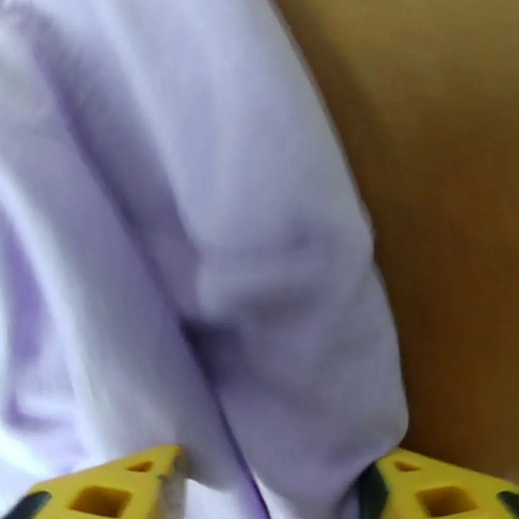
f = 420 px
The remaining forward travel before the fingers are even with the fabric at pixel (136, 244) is 2.5 centimetres.
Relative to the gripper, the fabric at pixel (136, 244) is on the left.
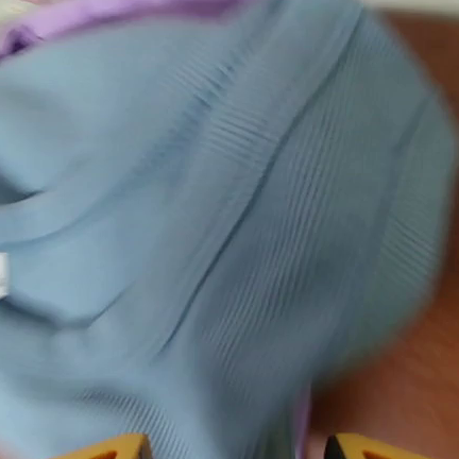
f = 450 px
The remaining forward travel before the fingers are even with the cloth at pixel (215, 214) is 4.1 centimetres.
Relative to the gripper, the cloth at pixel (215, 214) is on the left.
